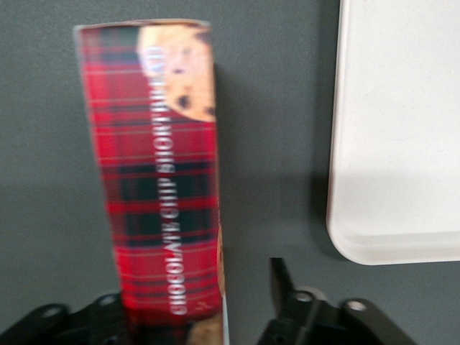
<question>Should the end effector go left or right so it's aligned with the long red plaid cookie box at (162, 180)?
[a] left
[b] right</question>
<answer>[a] left</answer>
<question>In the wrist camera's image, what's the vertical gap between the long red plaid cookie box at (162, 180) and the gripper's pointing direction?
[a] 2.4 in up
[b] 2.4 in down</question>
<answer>[a] 2.4 in up</answer>
